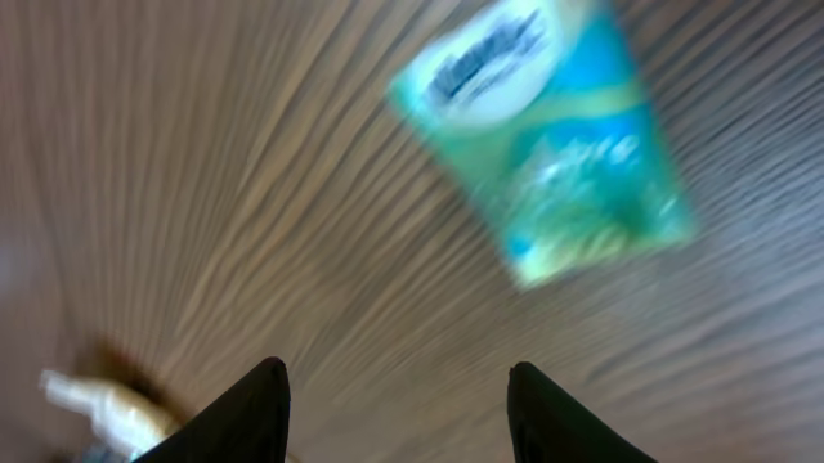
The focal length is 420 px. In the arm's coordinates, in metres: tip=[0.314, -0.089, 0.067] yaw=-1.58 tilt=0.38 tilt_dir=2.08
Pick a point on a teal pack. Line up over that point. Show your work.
Teal pack: pixel (519, 95)
Going straight down, the gripper lands at: (477, 215)
Error right in the picture ≈ 0.012 m
Error up in the picture ≈ 0.053 m
Picture right, in the arm's axes = (cos(yaw), sin(yaw)) = (cos(-1.58), sin(-1.58)) = (-0.009, -1.000)
Picture up, in the arm's axes = (-sin(yaw), cos(yaw)) = (1.000, -0.009)
Move = error right × picture right + error up × picture up = 0.012 × (-0.009, -1.000) + 0.053 × (1.000, -0.009) = (0.053, -0.012) m
Target = tip + move = (0.314, -0.089) + (0.053, -0.012) = (0.367, -0.101) m
Length of the move = √(0.053² + (-0.012)²) = 0.054 m
Lined up before the move (within 0.02 m)? 0.054 ≥ 0.02, so no
